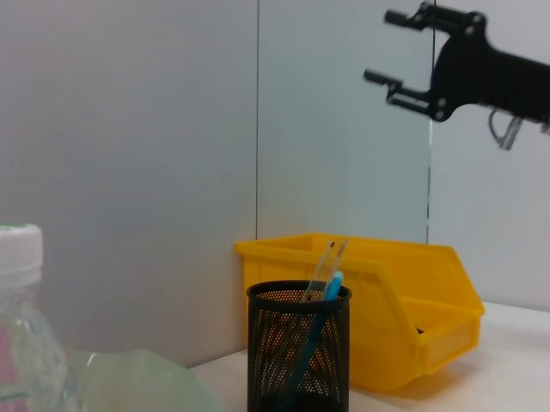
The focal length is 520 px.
Please report the distance between the lens and the surface at column 259, row 260. Use a full sentence.
=> Seen from the camera, the surface at column 259, row 260 lies at a depth of 0.549 m.
Compute the depth of the surface at column 278, row 240 in camera coordinates. Use a full sentence.
=> From the lens, the surface at column 278, row 240 is about 0.609 m away.
Please tell me whether the surface at column 98, row 49 or the surface at column 441, row 136 is farther from the camera. Use a full sentence.
=> Checking the surface at column 98, row 49 against the surface at column 441, row 136, the farther from the camera turns out to be the surface at column 441, row 136.
what depth is the surface at column 306, row 68 at
Use a full sentence.
=> The distance between the lens and the surface at column 306, row 68 is 0.645 m.
Give me the range from the camera to the surface at column 90, row 301. Use a full sentence.
=> From where the picture was taken, the surface at column 90, row 301 is about 0.452 m away.
Estimate the distance between the camera and the surface at column 71, row 227. Use a full sentence.
=> The surface at column 71, row 227 is at a depth of 0.437 m.
